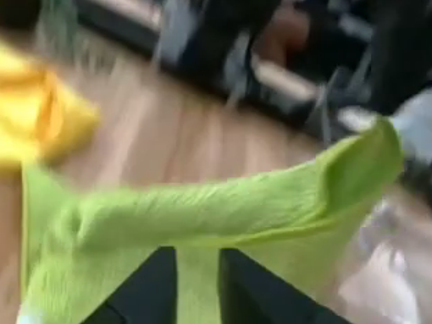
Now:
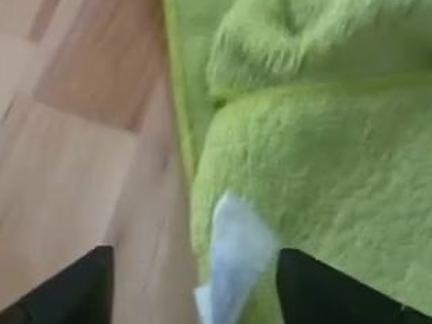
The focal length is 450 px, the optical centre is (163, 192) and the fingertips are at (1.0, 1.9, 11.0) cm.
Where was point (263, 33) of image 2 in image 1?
[63, 231]
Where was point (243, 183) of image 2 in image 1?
[42, 297]
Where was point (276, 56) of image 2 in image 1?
[66, 241]
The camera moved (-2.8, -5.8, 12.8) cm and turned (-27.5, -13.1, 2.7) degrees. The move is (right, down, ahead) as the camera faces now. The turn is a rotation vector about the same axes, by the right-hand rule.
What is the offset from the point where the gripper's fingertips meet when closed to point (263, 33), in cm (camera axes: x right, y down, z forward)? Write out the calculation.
Match in image 1: (63, 231)
Lens distortion: small
Without the rotation = (63, 231) rotated by (27.5, 13.1, -2.7) degrees = (163, 9)
Shift in x = 163 - 263 = -100 px
Pixels from centre = 163 - 163 = 0 px
Depth = (focal length * move right - pixels from centre * move ahead) / shift = (450 * (-2.8) - 0 * 12.8) / (-100) = (-1260 - 0) / (-100) = -1260 / (-100) = 12.6 cm
Right of the camera = (x - centre x) * depth / focal length = (263 - 163) * 12.6 / 450 = 2.8 cm
Down from the camera = (y - centre y) * depth / focal length = (33 - 192) * 12.6 / 450 = -4.5 cm
From the fingertips = (right, down, depth) - fingertips = (2.8, -4.5, 12.6) - (1.0, 1.9, 11.0) = (1.8, -6.4, 1.6) cm
If I closed now, would that point be between the fingertips? no
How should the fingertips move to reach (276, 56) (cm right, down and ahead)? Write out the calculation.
Match in image 1: (66, 241)
Lens distortion: small
Without the rotation = (66, 241) rotated by (27.5, 13.1, -2.7) degrees = (167, 20)
Shift in x = 167 - 276 = -109 px
Pixels from centre = 167 - 163 = 4 px
Depth = (focal length * move right - pixels from centre * move ahead) / shift = (450 * (-2.8) - 4 * 12.8) / (-109) = (-1260 - 51.2) / (-109) = -1311.2 / (-109) = 12.0 cm
Right of the camera = (x - centre x) * depth / focal length = (276 - 163) * 12.0 / 450 = 3.0 cm
Down from the camera = (y - centre y) * depth / focal length = (56 - 192) * 12.0 / 450 = -3.6 cm
From the fingertips = (right, down, depth) - fingertips = (3.0, -3.6, 12.0) - (1.0, 1.9, 11.0) = (2.0, -5.5, 1.0) cm
If I closed now, would that point be between the fingertips? no
